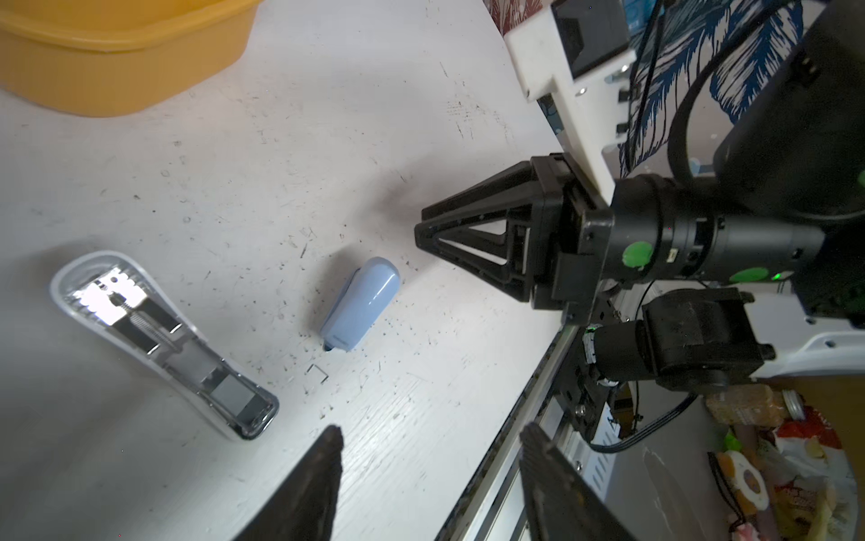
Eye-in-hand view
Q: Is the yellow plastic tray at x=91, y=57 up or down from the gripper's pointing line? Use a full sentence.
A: To aim directly at the yellow plastic tray at x=91, y=57, the end effector must shift, in its own frame, up.
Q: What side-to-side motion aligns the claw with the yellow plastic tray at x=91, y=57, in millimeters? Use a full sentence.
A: The side offset from the fingertips to the yellow plastic tray at x=91, y=57 works out to 145 mm left.
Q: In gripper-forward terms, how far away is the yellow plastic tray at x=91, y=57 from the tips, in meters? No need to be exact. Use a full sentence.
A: The forward distance from the fingertips along the tool axis to the yellow plastic tray at x=91, y=57 is 0.10 m.
